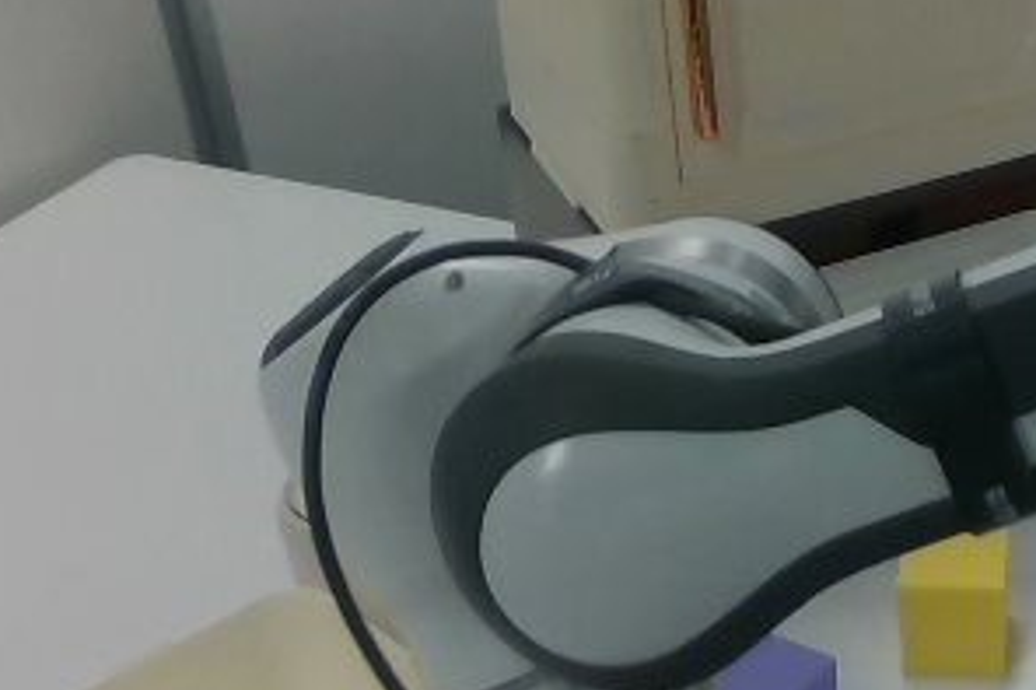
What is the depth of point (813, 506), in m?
0.544
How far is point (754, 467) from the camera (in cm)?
54.0
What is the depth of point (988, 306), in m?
0.529
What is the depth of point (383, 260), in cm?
64.6
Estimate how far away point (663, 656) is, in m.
0.562
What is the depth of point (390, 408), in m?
0.642
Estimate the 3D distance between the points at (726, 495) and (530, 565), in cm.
5.4
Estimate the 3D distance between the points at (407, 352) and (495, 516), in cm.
11.0
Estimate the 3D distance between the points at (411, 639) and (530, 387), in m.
0.162
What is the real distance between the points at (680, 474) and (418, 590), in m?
0.155
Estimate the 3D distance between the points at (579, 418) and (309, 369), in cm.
13.4
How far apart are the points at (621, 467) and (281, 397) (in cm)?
15.8
